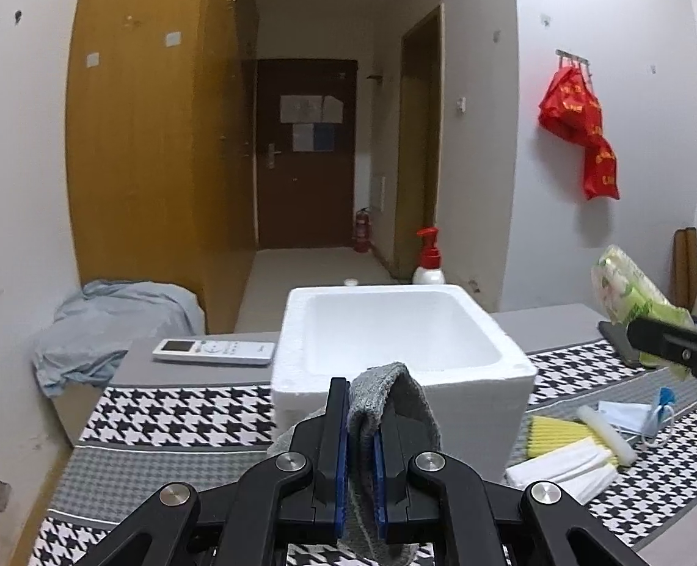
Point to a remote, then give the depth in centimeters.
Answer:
(214,351), 53.0 centimeters

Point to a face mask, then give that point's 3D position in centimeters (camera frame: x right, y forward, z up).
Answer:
(636, 415), at (36.8, 35.6, -16.8)

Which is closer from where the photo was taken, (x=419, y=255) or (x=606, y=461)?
(x=606, y=461)

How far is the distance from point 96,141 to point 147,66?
35.6cm

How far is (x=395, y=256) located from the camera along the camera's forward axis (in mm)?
3101

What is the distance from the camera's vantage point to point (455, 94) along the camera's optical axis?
1824mm

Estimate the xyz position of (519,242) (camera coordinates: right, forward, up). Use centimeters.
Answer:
(72.7, 148.4, 17.5)

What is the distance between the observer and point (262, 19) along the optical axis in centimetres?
314.0

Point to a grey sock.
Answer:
(397, 403)

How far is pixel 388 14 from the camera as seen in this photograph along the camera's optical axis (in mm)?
2845

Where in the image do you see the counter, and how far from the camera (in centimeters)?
[159,415], 40.5 centimeters

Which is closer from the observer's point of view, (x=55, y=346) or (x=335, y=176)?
(x=55, y=346)

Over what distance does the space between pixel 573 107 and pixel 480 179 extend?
0.593 m

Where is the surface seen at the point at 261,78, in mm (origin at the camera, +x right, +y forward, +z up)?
(-902, 3376, 2094)

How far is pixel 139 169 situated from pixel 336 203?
9.178 ft

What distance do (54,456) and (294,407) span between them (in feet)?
4.556

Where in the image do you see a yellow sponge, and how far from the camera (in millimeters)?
(556, 430), 359 millimeters

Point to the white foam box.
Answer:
(397, 336)

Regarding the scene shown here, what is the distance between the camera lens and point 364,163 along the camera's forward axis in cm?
383.4

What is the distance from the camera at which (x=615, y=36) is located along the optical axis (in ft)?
3.950

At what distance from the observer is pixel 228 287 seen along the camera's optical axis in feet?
6.964

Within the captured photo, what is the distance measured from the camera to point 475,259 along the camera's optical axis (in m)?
1.780

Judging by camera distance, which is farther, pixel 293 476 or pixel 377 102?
pixel 377 102
